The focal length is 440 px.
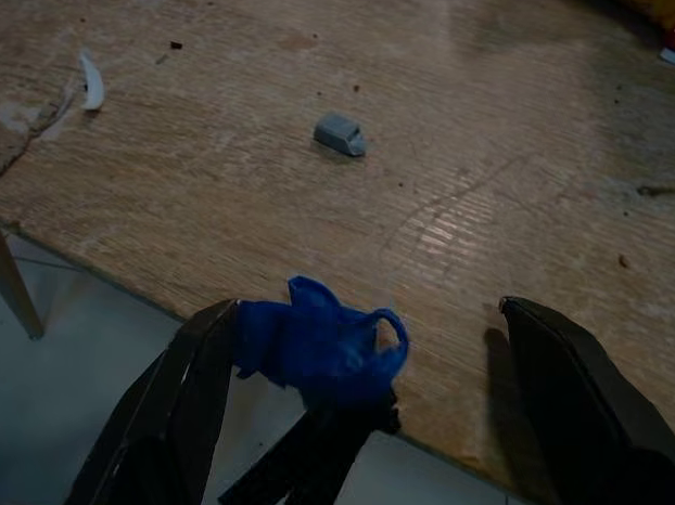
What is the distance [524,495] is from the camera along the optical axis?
96 mm

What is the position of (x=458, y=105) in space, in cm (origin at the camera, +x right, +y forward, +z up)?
(4.6, 16.8, 5.6)

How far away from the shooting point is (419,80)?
0.175m

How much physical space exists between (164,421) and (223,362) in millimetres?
27

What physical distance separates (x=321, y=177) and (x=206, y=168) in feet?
0.127

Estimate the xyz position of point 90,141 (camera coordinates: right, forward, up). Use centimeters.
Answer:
(-8.5, 15.1, 3.8)

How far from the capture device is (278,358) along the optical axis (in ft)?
0.346

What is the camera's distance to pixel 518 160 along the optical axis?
15.2 cm

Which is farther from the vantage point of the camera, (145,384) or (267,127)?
(267,127)

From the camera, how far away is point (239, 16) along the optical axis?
0.194 meters

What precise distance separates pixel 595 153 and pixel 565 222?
0.120 feet

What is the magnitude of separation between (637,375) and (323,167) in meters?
0.107

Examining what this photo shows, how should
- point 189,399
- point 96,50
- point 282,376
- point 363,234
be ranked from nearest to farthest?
1. point 189,399
2. point 282,376
3. point 363,234
4. point 96,50

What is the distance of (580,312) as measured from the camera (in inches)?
4.76

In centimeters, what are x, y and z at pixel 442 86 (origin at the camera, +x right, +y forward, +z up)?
(4.2, 17.4, 6.6)

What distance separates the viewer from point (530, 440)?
0.102 m

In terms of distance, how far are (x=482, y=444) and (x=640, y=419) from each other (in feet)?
0.130

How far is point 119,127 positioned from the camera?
0.508 feet

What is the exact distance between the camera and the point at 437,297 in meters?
0.122

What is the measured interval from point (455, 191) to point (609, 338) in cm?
6.1

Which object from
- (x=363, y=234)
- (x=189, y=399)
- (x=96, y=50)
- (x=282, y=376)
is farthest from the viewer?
(x=96, y=50)

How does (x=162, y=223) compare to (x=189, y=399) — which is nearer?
(x=189, y=399)

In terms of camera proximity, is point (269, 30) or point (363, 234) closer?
point (363, 234)
